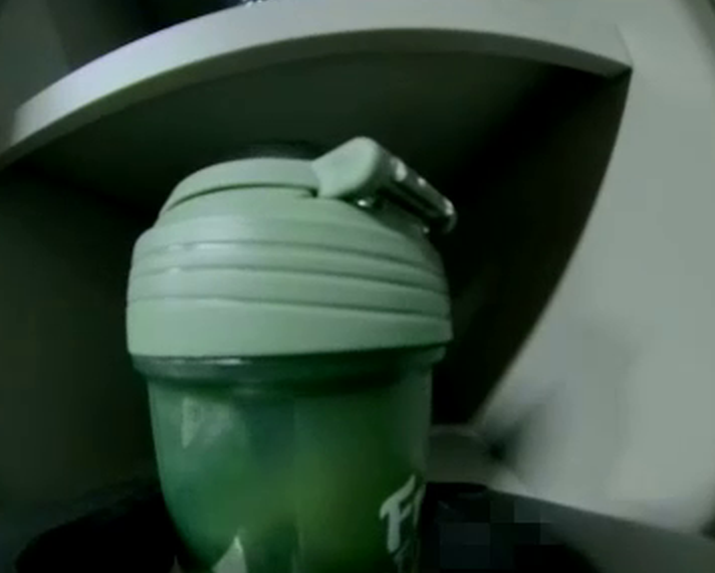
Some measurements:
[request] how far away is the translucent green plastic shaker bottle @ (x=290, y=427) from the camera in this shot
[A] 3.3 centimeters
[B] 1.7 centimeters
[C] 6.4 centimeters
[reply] [C]
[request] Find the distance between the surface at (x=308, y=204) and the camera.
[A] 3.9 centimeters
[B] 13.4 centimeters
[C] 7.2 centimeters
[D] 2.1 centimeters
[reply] [C]
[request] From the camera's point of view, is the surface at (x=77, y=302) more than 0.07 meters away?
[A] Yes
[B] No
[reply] [A]
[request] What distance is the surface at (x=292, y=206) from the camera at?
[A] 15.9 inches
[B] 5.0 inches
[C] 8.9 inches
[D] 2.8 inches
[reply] [D]
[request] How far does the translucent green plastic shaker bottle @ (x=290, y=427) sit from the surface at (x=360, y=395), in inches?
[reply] 0.7 inches.
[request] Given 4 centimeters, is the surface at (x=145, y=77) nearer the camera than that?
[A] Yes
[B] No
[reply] [B]
